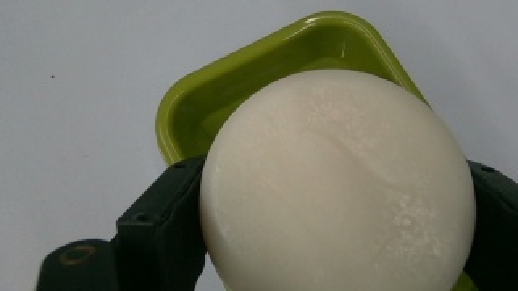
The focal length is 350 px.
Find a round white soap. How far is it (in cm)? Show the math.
Location: (338, 191)
Edge pixels: (200, 206), (473, 206)
Size in pixels = 473 - 200 = 273 px
Physical size ≈ 5.9 cm
Depth = focal length * physical size / size in pixels = 350 * 5.9 / 273 = 7.6 cm
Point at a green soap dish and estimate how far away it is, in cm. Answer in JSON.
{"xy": [330, 41], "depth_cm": 14.2}
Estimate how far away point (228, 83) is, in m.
0.14
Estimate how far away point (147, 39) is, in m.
0.17
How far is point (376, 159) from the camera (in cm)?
7.3
